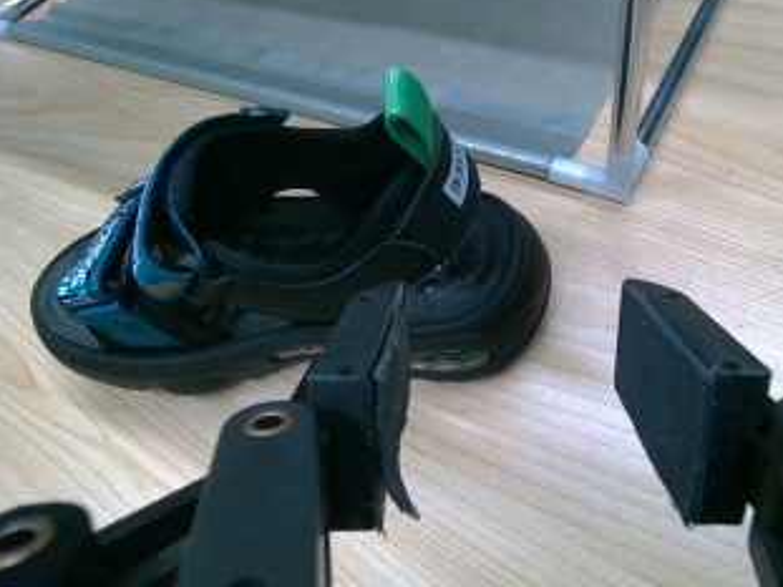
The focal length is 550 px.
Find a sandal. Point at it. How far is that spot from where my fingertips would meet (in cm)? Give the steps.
Where the fingertips would meet: pixel (513, 316), depth ≈ 11.2 cm
Sandal: pixel (280, 215), depth ≈ 22.4 cm
Ahead = object depth − fingertip depth = 22.4 − 11.2 = 11.2 cm
Right of the fingertips ≈ -8.6 cm
Down from the fingertips ≈ -3.5 cm
Distance = √(ahead² + right² + down²) = √(11.2² + (-8.6)² + (-3.5)²) = 14.5 cm
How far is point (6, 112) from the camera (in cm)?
34.6
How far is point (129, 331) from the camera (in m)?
0.183
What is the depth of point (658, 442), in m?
0.086
